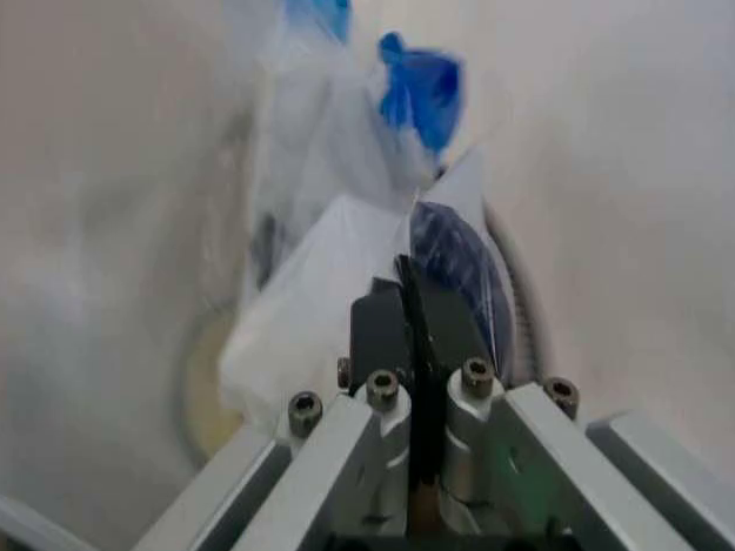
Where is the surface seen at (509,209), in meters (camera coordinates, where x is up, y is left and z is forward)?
(0.044, -0.128, 0.346)

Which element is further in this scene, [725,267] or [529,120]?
[529,120]

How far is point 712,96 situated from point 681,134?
20 millimetres

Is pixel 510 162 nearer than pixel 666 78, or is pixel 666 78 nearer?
pixel 666 78

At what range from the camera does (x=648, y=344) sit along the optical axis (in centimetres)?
28.2

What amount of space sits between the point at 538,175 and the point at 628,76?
0.082 metres

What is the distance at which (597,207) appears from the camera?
282 mm

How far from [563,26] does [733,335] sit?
0.605ft

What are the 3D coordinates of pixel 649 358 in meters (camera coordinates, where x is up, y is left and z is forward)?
(-0.047, -0.210, 0.284)

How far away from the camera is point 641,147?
0.817 feet

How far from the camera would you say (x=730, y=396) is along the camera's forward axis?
252 millimetres

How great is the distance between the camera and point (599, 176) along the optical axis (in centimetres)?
27.5

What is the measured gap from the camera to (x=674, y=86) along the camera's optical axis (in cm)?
22.7

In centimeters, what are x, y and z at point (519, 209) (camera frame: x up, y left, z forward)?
(4.3, -13.3, 33.8)

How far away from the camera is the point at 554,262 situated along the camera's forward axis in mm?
326

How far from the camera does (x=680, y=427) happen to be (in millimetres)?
282

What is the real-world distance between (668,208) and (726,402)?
106mm

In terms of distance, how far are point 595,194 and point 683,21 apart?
0.091m

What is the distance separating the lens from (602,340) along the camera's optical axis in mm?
313

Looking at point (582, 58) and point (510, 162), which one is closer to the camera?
point (582, 58)
